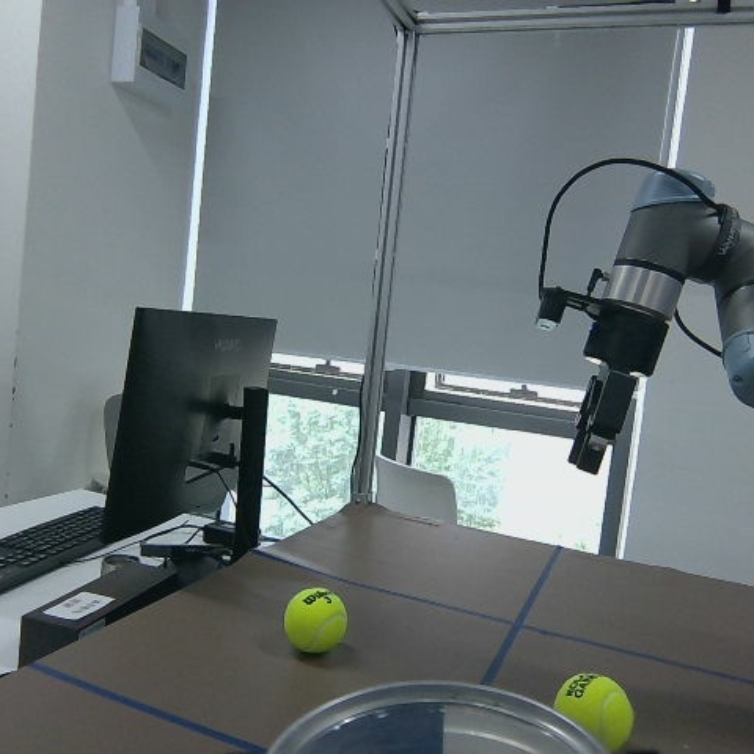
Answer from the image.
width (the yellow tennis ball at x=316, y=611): 0.065 metres.
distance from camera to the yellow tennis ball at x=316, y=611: 0.767 metres.
